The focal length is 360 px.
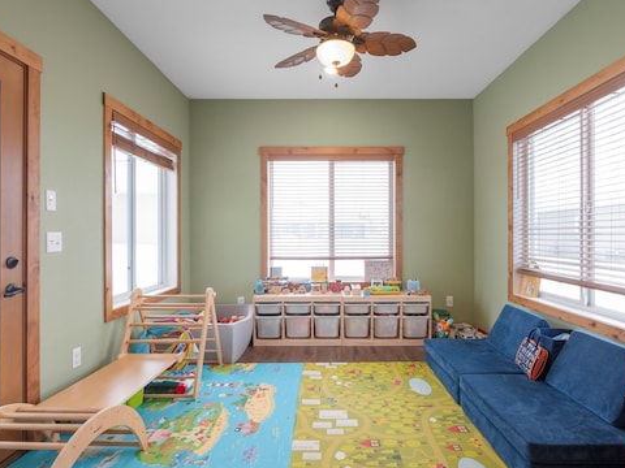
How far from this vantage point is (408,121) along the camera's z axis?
4455 millimetres

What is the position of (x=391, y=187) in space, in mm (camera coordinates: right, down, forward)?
(1011, -585, 4506)

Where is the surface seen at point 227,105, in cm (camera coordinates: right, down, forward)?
(-105, -160, 454)

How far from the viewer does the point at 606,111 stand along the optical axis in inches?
92.4

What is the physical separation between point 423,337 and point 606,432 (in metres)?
2.35

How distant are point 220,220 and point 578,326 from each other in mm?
3789

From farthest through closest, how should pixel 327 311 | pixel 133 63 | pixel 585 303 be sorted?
pixel 327 311 → pixel 133 63 → pixel 585 303

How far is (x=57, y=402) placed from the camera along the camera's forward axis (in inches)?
82.1

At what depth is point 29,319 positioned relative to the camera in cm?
212

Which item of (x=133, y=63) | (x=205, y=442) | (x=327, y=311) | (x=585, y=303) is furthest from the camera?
(x=327, y=311)

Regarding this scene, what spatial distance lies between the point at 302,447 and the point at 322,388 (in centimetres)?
86

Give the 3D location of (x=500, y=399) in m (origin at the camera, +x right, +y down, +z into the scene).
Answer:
(1.14, 1.00, 2.09)

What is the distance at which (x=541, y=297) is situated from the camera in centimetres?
315

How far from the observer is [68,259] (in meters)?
2.46

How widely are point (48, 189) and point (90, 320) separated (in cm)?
97

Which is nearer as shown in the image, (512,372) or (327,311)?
(512,372)

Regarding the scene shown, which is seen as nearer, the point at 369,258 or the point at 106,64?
the point at 106,64

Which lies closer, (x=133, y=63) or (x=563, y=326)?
(x=563, y=326)

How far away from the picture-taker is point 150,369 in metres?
2.56

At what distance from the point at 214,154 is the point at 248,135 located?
0.48 metres

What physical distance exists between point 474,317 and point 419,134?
238 centimetres

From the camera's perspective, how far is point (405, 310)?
407 cm

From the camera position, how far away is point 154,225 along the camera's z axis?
3.99 metres
